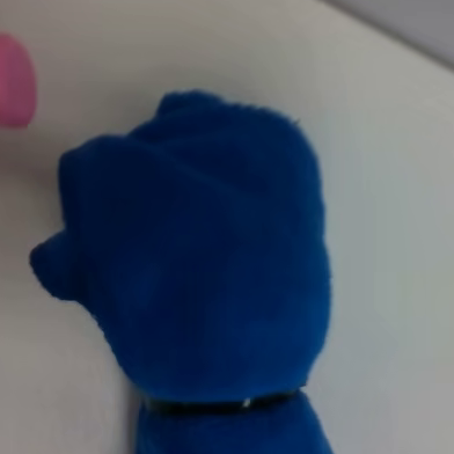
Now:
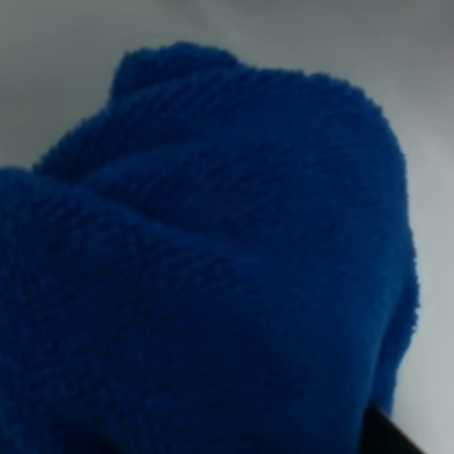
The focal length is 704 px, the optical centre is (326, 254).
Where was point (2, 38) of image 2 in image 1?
out of view
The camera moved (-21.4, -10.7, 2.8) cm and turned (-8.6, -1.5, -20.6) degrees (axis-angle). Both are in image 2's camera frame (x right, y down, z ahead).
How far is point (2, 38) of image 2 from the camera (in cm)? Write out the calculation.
Match in image 1: out of view, so can't triangulate
Depth by eye ≈ 12.8 cm
